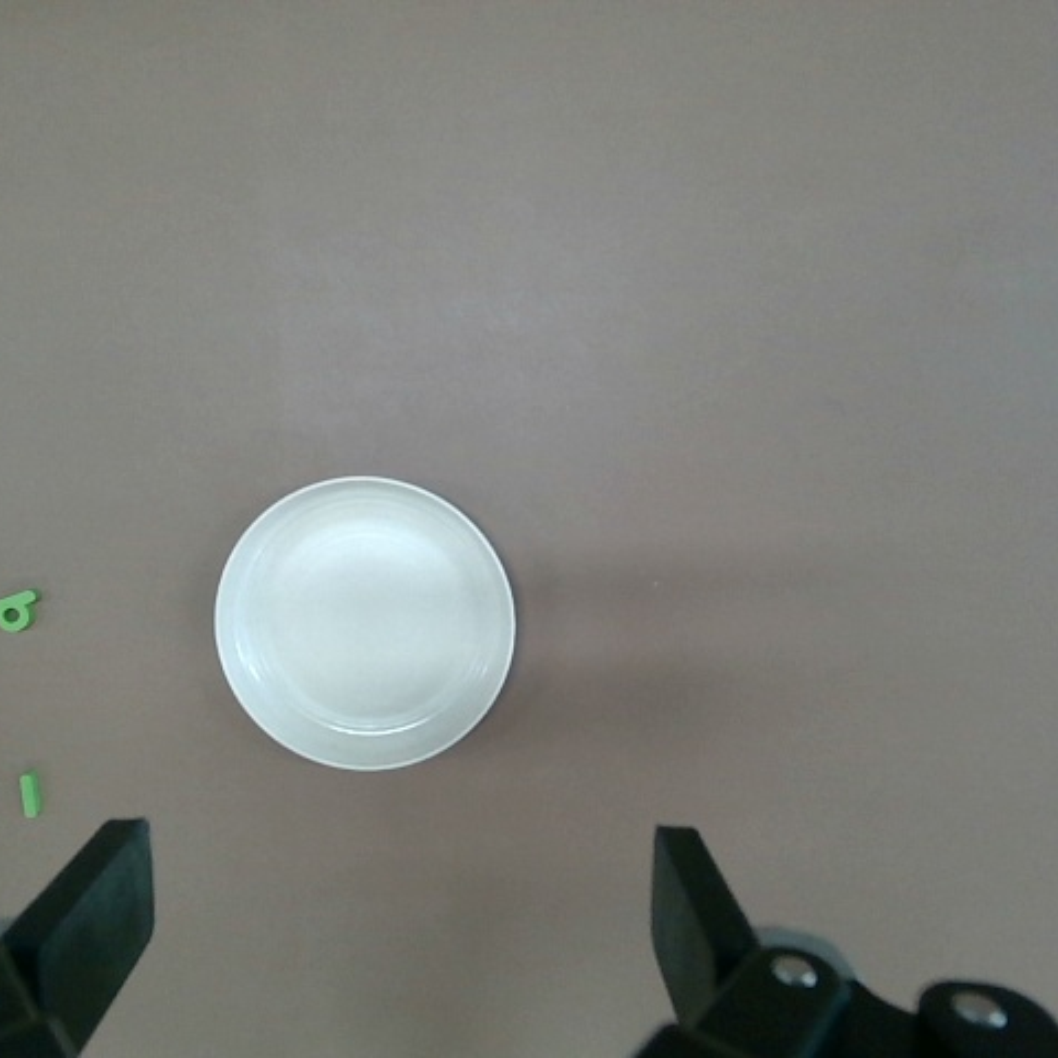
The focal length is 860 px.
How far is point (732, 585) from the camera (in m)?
0.577
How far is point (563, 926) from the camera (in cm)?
60.7
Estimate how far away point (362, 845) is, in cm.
60.5
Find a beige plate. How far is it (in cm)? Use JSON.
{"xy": [362, 622], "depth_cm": 58.4}
